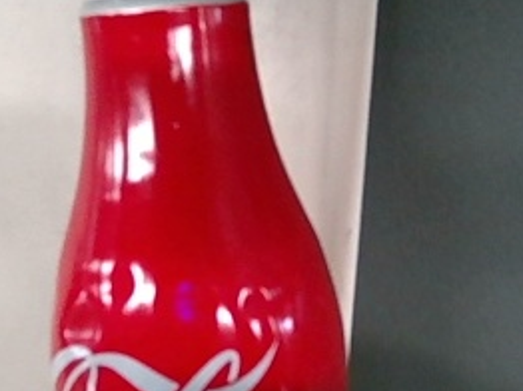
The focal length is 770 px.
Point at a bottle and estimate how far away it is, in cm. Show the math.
Pixel: (200, 338)
Edge pixels: (59, 273), (326, 268)
Size in pixels = √((326 − 59)² + (273 − 268)²) = 267 px
Physical size ≈ 4.2 cm
Depth = focal length × physical size / size in pixels = 770 × 4.2 / 267 = 12.1 cm
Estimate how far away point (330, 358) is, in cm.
12.2
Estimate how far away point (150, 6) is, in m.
0.109
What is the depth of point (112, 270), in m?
0.112
